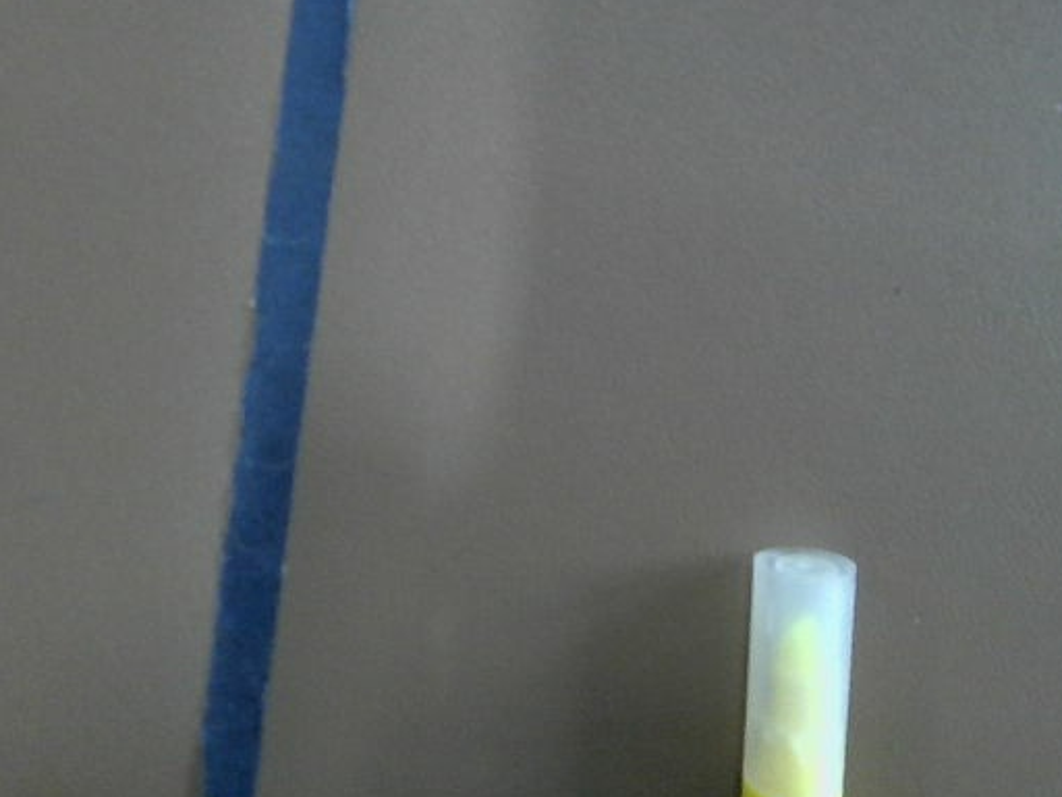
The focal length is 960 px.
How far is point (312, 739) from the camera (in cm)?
15.9
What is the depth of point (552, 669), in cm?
15.8
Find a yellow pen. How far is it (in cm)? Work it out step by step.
Pixel: (803, 592)
Edge pixels: (747, 684), (848, 689)
Span in pixels = sqrt((848 - 747)^2 + (689 - 684)^2) = 101 px
True span ≈ 1.7 cm
Depth = focal length * true span / span in pixels = 960 * 1.7 / 101 = 16.2 cm
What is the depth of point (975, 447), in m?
0.156
